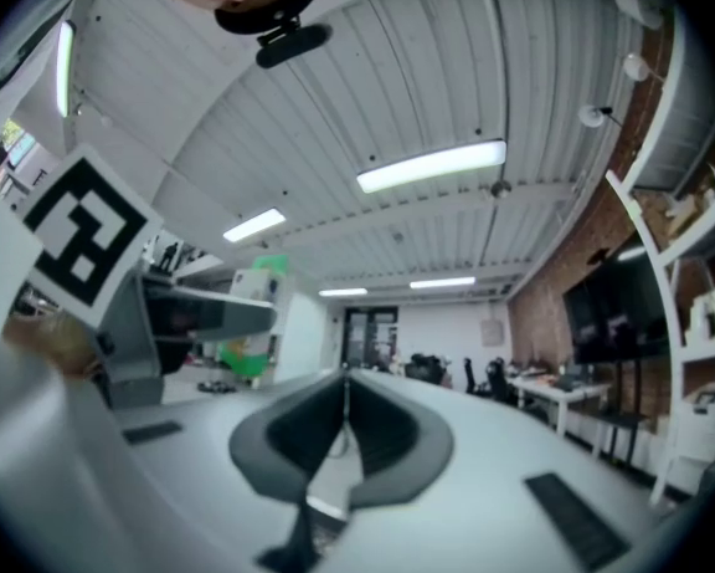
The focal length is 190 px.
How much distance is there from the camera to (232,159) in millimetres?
1564

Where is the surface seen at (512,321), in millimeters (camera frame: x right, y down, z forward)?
(3889, 898, 3947)

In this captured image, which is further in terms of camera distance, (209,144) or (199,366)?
(199,366)

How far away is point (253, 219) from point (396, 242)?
2.09 m

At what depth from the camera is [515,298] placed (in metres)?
3.70

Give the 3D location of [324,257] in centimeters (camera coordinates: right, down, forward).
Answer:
(-65.7, -57.3, 364.6)

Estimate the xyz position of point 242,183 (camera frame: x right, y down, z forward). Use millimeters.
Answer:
(-1433, -1294, 1897)

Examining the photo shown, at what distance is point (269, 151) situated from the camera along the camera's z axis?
59.86 inches

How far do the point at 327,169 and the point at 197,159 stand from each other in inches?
63.15

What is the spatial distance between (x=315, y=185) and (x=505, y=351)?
214.72 inches

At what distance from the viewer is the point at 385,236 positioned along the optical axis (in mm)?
2869

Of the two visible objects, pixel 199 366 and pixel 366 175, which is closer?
pixel 366 175

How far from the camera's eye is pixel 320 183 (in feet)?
6.37

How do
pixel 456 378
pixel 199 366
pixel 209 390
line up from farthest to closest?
pixel 456 378 → pixel 199 366 → pixel 209 390

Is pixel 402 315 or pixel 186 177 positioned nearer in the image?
pixel 186 177

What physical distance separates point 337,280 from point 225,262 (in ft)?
9.02

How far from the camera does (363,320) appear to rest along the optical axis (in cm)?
554.3

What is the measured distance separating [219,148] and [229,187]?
59.7cm

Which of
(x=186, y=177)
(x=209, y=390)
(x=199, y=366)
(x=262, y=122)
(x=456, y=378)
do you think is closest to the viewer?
(x=262, y=122)

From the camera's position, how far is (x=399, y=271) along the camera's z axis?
398.4 cm

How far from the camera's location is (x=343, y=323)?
18.817 ft

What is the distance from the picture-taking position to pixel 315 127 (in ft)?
4.32

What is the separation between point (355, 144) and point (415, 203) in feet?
3.18
